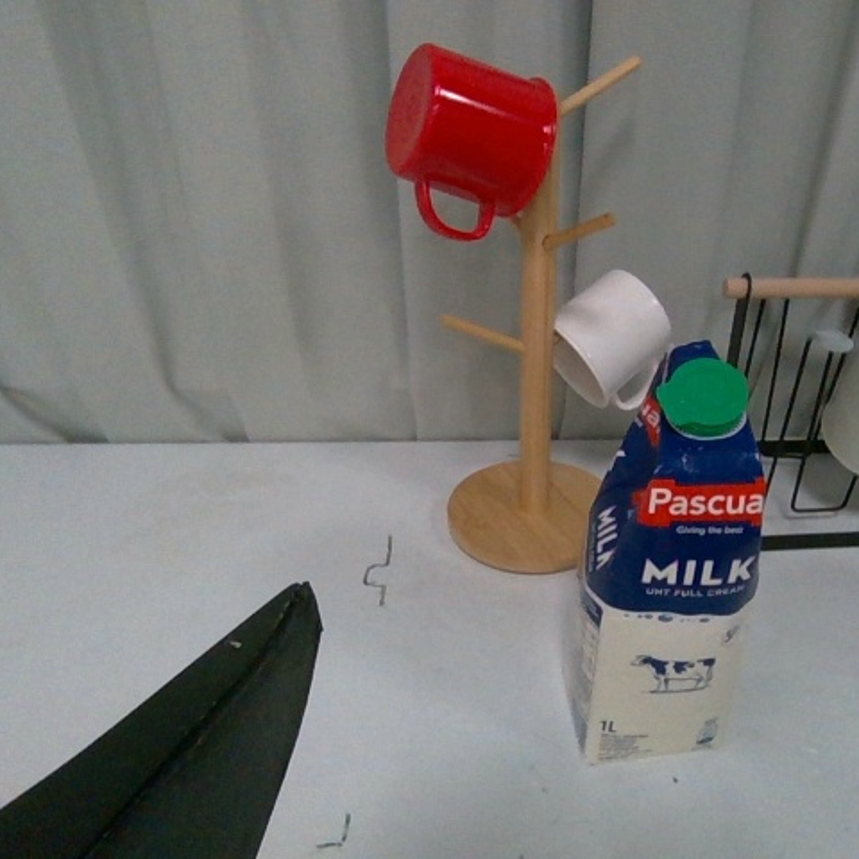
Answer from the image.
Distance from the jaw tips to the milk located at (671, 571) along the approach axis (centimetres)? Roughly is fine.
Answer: About 14 cm
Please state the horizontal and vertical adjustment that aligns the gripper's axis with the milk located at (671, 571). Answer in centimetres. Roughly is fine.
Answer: 5 cm right, 12 cm down
